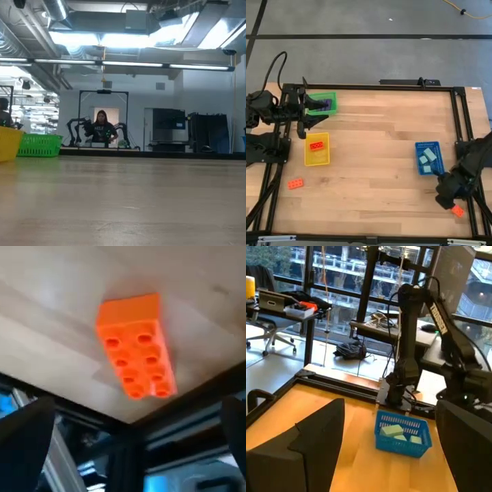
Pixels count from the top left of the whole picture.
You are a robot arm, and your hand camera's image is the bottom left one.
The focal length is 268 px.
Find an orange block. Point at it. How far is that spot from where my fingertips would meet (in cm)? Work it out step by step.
Where the fingertips would meet: at (142, 405), depth ~ 10.9 cm
Orange block: at (136, 344), depth ~ 13.8 cm
Forward = object depth - fingertip depth = 13.8 - 10.9 = 2.9 cm
Right of the fingertips ~ 0.0 cm
Down from the fingertips ~ -2.6 cm
Total distance = sqrt(forward**2 + right**2 + down**2) = sqrt(2.9**2 + 0.0**2 + (-2.6)**2) = 3.9 cm
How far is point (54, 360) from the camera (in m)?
0.189
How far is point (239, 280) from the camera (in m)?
0.114
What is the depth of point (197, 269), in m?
0.114
